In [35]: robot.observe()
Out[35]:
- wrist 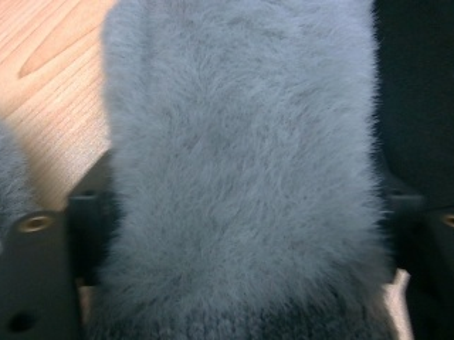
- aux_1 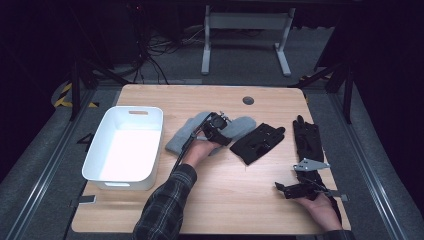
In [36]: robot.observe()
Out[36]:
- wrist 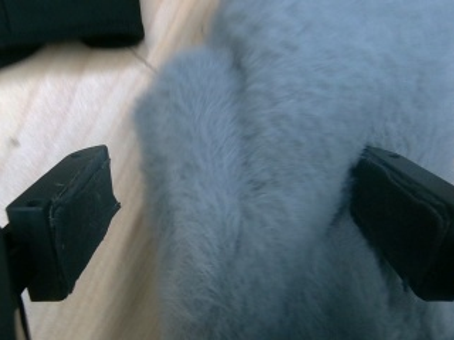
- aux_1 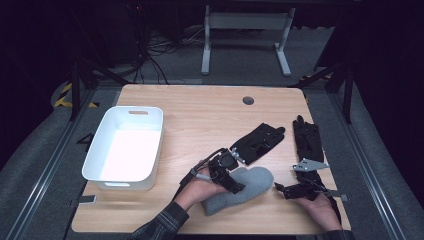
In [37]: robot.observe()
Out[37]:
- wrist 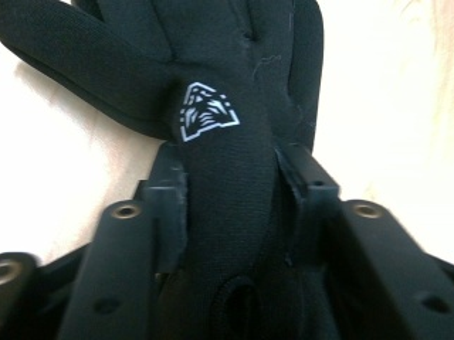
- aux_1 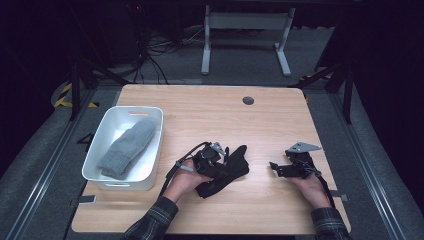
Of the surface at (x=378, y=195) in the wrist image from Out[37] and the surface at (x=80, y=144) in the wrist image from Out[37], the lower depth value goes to the surface at (x=80, y=144) in the wrist image from Out[37].
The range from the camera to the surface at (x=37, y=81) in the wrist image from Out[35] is 116 mm.
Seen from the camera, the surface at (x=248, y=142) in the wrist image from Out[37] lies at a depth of 88 mm.
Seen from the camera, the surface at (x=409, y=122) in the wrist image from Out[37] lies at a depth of 151 mm.
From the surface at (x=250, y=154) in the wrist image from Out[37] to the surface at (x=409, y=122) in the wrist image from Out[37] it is 104 mm.
